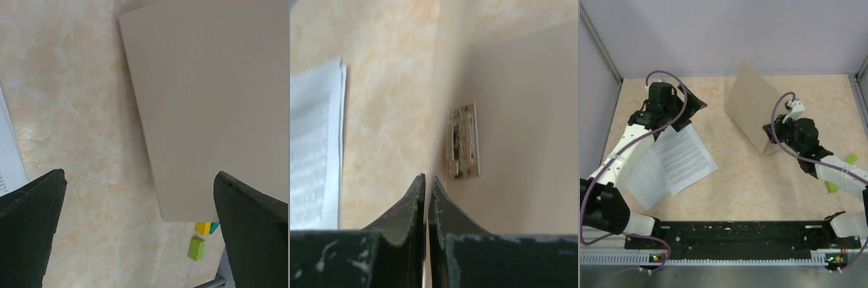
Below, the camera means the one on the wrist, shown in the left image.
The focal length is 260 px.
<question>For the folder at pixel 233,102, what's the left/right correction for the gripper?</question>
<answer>11.7 cm right to line up with the folder at pixel 233,102.</answer>
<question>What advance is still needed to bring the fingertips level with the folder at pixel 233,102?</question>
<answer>16.1 cm along the approach axis.</answer>
